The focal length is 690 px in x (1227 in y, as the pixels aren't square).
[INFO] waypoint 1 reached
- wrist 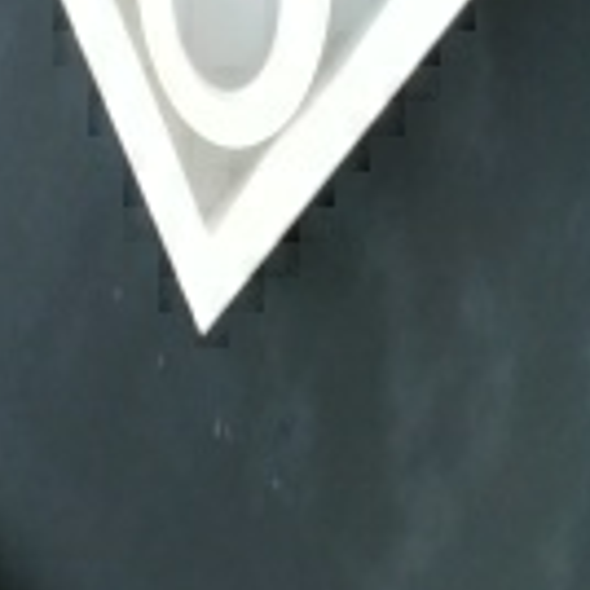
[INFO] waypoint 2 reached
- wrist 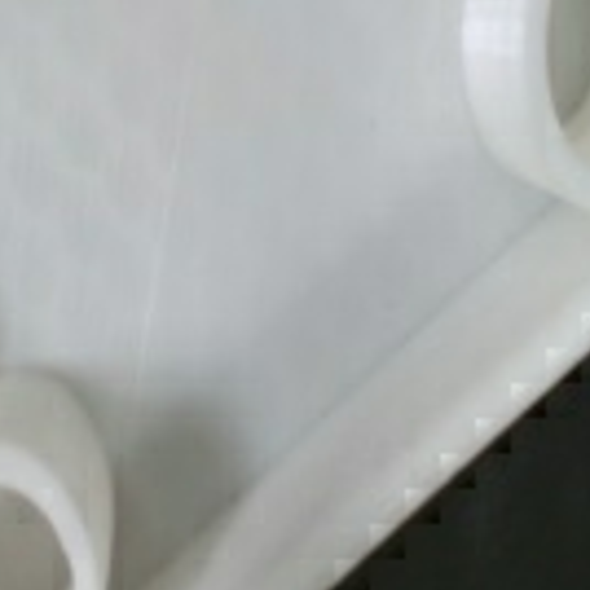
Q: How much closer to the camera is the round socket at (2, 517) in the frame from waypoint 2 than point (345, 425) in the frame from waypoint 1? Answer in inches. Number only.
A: 1.0
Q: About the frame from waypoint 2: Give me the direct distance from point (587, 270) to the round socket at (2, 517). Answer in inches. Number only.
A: 4.3
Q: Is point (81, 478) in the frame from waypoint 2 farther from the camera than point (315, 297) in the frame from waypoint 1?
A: No
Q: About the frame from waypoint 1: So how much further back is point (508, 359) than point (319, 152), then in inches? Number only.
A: 1.6
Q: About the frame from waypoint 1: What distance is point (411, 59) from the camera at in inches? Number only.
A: 4.8
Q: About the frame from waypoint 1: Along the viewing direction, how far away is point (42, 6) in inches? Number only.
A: 5.4
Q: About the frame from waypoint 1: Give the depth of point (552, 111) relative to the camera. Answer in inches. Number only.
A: 6.3
